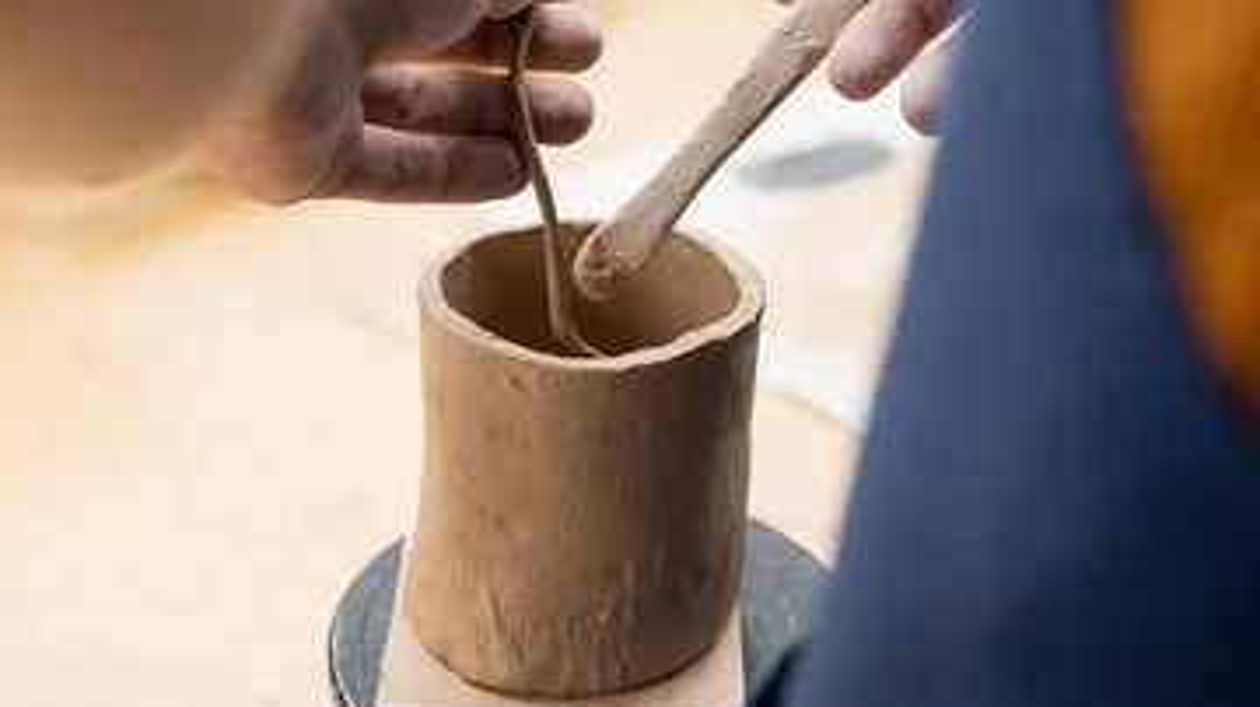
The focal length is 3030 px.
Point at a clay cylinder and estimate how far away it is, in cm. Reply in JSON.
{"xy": [582, 470], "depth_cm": 74.2}
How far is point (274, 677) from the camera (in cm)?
84.0
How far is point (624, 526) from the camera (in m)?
0.749
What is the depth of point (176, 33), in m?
0.567
